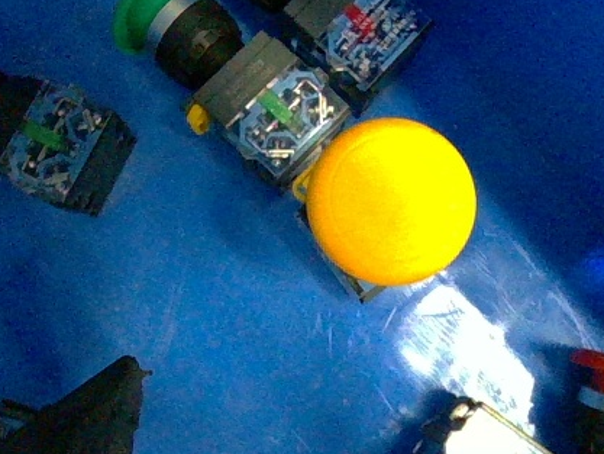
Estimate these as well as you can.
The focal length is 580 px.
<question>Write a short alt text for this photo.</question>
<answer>Push buttons and switch parts on a blue surface</answer>
<question>Find the distance between the surface at x=142, y=322 and the camera. Measure in centimetres. Digits only.</question>
<answer>19.8</answer>
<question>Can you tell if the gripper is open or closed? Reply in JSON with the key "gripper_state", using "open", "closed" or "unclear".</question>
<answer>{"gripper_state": "unclear"}</answer>
<question>which one is more distant the surface at x=16, y=176 or the surface at x=445, y=150</question>
<answer>surface at x=16, y=176</answer>
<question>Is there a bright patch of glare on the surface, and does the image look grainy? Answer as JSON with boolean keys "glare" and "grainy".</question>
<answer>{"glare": true, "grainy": true}</answer>
<question>Tell me if the surface at x=462, y=438 is farther away than the surface at x=548, y=354. (Y/N)</question>
<answer>N</answer>
<question>which one is more distant the green-capped button located at x=173, y=10 or the yellow button located at x=390, y=202</question>
<answer>green-capped button</answer>
